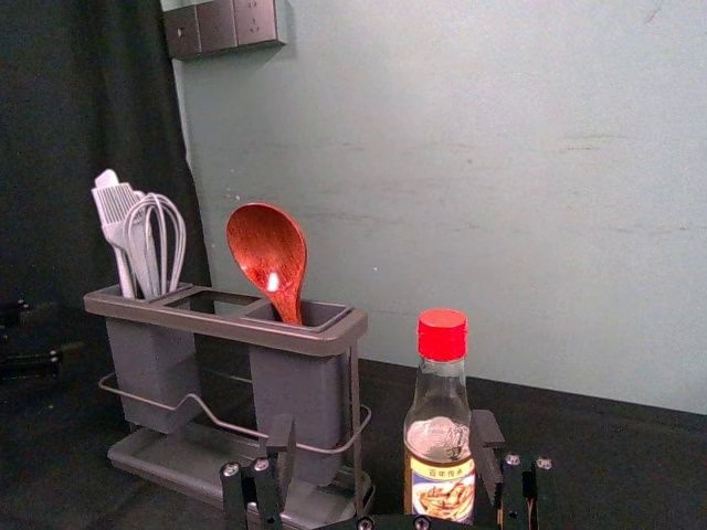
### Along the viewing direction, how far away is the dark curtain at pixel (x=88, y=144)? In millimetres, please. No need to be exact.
840

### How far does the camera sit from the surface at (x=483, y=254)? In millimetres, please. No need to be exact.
789

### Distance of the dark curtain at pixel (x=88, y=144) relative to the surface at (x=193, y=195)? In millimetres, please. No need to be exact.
227

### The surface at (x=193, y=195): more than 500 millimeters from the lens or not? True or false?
True.

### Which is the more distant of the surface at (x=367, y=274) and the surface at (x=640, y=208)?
surface at (x=367, y=274)

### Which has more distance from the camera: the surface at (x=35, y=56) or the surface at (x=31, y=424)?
surface at (x=35, y=56)

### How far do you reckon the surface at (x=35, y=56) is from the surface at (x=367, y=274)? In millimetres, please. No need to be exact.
712

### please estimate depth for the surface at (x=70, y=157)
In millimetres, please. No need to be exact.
820

